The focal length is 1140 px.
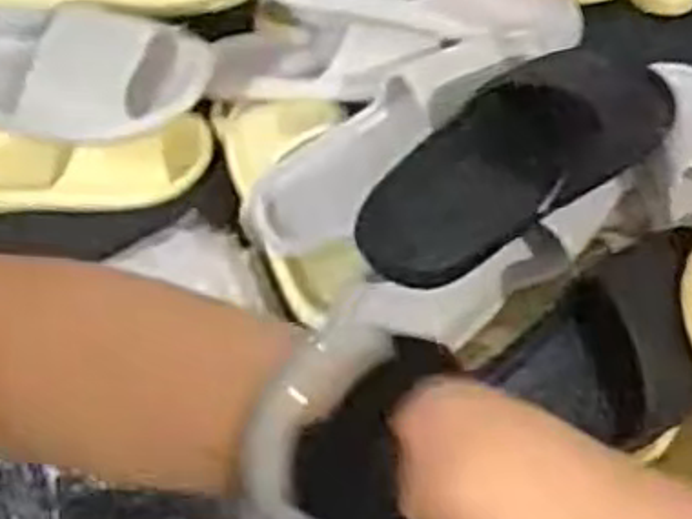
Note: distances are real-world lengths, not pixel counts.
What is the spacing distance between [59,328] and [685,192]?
2.015ft

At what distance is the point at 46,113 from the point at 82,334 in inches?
24.71

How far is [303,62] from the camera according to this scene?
1.017m

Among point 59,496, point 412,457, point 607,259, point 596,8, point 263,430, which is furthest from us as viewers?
point 596,8

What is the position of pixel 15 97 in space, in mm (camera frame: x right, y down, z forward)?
(-283, -139, 985)

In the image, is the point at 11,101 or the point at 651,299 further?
the point at 11,101

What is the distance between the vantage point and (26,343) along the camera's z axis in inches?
15.07

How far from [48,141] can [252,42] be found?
0.676 ft

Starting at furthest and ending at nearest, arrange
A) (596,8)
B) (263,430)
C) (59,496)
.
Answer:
1. (596,8)
2. (59,496)
3. (263,430)

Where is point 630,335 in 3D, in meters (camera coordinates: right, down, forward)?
(0.200, 0.054, 0.797)

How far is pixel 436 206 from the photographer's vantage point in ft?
2.579

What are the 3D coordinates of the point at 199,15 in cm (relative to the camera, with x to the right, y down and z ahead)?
(-13.1, -21.8, 102.1)

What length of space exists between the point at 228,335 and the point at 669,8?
95.7 centimetres

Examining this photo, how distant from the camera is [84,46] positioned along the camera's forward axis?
37.88 inches

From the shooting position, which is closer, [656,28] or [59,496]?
[59,496]

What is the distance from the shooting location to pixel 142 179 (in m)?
0.981

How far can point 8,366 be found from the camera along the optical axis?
385mm

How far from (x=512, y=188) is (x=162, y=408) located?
0.445m

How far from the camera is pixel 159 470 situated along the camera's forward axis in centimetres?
38.0

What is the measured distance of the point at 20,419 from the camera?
38.9 cm

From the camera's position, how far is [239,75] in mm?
1001

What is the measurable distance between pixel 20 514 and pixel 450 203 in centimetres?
34.3

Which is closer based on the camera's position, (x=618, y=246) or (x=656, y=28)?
(x=618, y=246)
